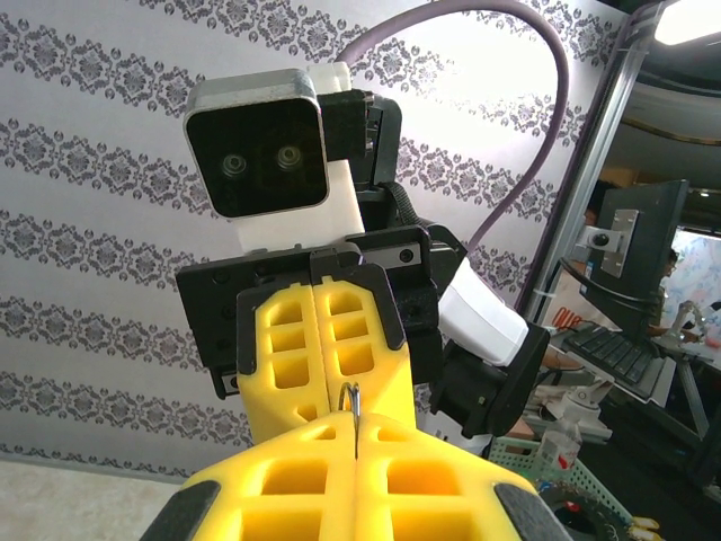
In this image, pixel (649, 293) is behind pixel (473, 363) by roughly 167 mm.
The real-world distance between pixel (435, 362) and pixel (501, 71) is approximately 658 mm.
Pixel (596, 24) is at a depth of 708 mm.
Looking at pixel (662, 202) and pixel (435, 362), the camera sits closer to pixel (435, 362).
